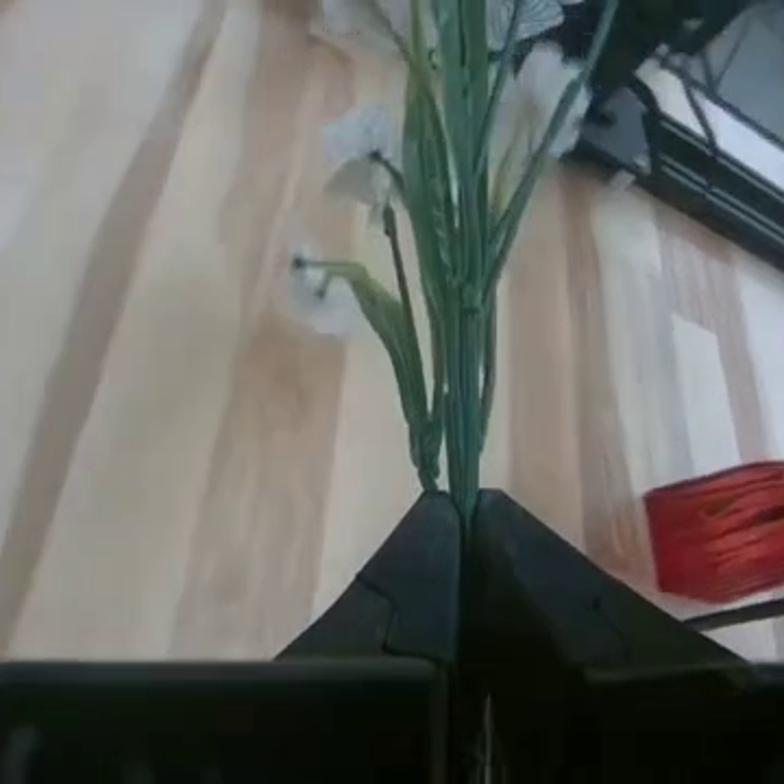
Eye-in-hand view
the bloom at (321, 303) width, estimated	37 millimetres
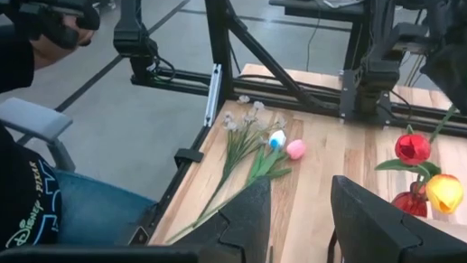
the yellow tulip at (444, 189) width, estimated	32 millimetres
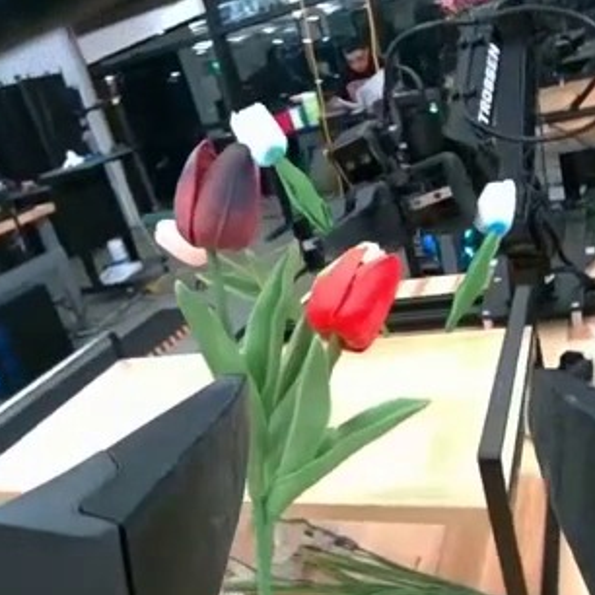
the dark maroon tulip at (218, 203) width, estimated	35 millimetres
